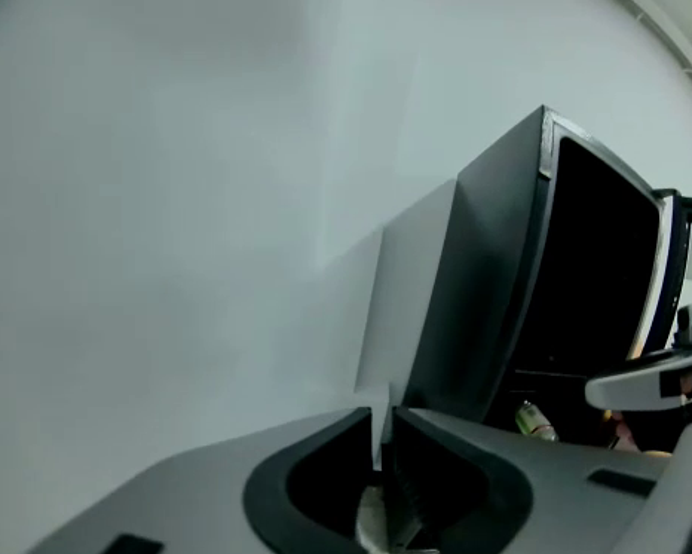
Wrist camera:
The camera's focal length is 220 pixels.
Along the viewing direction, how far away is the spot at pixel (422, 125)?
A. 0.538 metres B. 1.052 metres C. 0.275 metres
A.

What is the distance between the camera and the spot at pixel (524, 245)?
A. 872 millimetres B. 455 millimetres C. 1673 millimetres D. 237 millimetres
D.

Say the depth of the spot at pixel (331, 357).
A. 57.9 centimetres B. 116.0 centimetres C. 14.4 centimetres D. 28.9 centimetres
A.

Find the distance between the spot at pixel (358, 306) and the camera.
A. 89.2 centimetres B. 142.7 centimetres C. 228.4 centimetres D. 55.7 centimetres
D.

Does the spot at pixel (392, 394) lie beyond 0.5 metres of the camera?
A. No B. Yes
B.

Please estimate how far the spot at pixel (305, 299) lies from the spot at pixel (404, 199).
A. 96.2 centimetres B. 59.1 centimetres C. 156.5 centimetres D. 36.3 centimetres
D.

